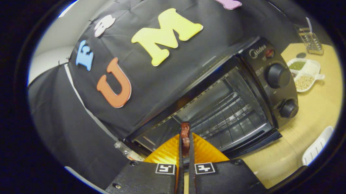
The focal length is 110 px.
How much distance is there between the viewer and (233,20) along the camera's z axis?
13.94 inches

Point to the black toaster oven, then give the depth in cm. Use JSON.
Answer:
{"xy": [223, 104], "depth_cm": 33.5}

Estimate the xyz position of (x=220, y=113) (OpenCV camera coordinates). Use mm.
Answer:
(151, 63, 314)

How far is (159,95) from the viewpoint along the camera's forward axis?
1.969 feet

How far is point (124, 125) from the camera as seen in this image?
2.457 ft

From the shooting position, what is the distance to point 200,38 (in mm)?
447

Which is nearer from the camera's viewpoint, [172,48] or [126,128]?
[172,48]

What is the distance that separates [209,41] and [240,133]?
1.611ft

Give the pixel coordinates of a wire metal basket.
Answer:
(312, 41)

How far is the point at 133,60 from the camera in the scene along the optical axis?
1.844 ft

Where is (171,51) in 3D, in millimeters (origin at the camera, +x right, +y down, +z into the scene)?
(-17, -272, 504)

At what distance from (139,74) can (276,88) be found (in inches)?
23.94

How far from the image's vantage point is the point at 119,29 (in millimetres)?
501

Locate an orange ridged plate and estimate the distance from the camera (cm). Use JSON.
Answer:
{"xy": [208, 151], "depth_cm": 9.0}

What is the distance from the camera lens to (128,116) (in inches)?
27.74

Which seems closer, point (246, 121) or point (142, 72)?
point (246, 121)

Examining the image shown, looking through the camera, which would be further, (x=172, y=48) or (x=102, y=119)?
(x=102, y=119)

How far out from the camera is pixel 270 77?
0.285 ft

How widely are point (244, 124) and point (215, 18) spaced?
598mm

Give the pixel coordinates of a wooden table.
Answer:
[305,119]

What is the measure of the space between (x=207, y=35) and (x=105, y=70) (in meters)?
0.700
